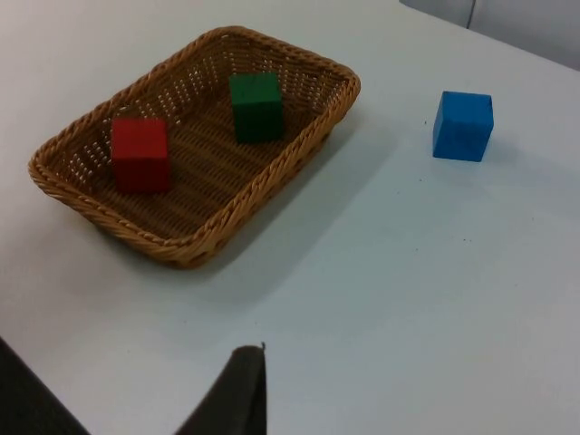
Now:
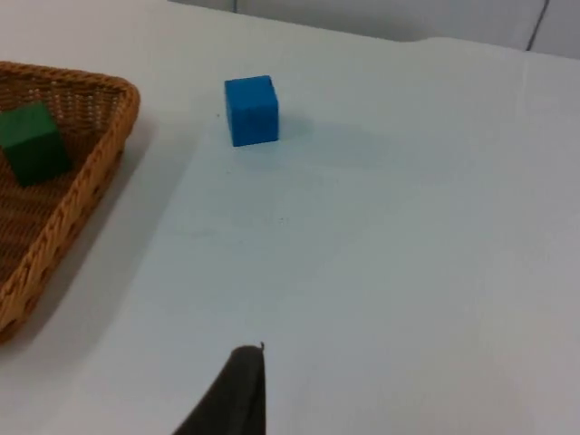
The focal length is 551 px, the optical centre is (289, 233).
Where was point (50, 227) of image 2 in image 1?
[256, 183]
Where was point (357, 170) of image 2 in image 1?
[557, 213]
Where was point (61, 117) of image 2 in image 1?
[284, 90]
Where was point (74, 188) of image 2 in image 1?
[284, 155]
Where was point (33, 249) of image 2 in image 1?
[238, 197]
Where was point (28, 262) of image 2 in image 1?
[232, 206]
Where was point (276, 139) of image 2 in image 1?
[479, 160]
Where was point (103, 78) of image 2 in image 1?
[332, 64]
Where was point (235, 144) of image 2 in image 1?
[435, 154]
